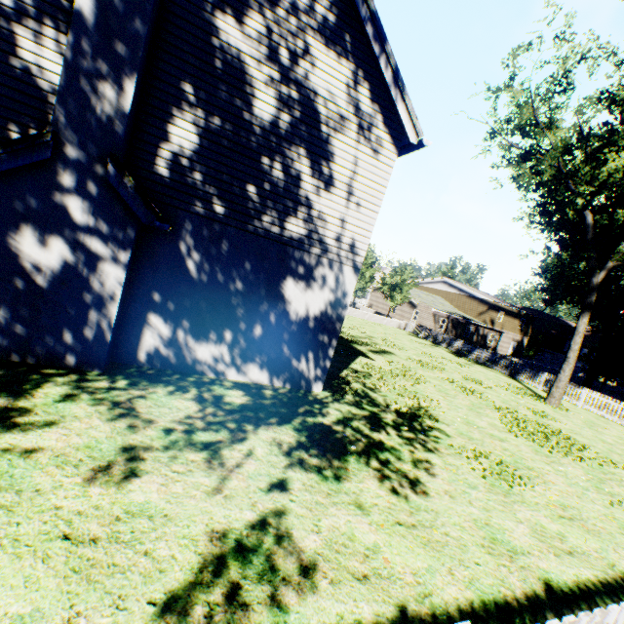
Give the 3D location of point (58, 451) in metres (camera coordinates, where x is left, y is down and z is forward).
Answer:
(3.17, 1.75, 3.91)

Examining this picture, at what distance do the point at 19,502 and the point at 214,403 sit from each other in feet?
10.8

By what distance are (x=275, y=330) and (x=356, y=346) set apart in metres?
9.87

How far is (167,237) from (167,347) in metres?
2.42

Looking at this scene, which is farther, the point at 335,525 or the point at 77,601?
the point at 335,525

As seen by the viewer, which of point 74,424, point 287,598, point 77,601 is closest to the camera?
point 77,601

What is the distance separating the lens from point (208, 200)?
6648 millimetres

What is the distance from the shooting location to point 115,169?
5.34m

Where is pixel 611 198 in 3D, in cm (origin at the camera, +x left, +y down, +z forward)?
(-1842, -698, 1917)

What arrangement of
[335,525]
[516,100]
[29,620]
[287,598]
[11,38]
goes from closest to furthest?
[29,620]
[287,598]
[335,525]
[11,38]
[516,100]

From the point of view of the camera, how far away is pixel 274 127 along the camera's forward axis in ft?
22.2

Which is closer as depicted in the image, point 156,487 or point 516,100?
point 156,487

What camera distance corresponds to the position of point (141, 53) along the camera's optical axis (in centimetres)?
527

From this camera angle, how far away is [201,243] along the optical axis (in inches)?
267

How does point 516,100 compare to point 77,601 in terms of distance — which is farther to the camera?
point 516,100

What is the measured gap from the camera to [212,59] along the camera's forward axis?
6.13 metres

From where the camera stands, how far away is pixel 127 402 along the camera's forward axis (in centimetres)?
540

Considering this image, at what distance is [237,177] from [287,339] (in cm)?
393

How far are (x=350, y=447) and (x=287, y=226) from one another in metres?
5.02

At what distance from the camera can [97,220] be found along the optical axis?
5.57 metres

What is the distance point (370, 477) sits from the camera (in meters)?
5.40

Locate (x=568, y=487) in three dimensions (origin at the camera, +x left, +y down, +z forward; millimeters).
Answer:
(-6176, 4207, 7500)

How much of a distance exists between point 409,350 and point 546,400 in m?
7.96
